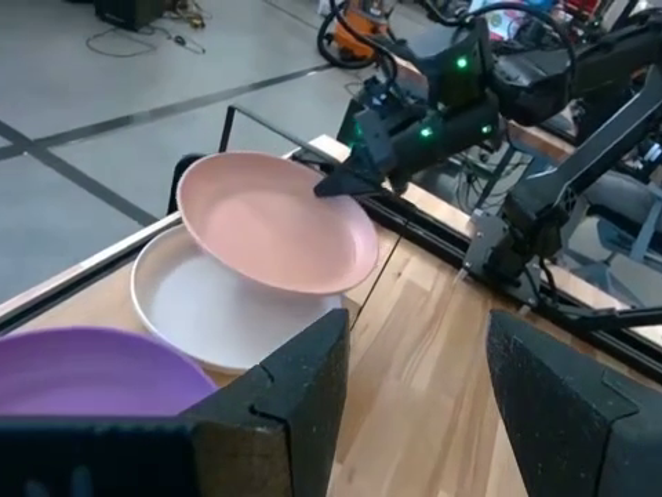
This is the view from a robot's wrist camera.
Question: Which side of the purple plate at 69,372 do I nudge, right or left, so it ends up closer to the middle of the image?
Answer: left

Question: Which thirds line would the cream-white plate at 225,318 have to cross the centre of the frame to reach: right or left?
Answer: right

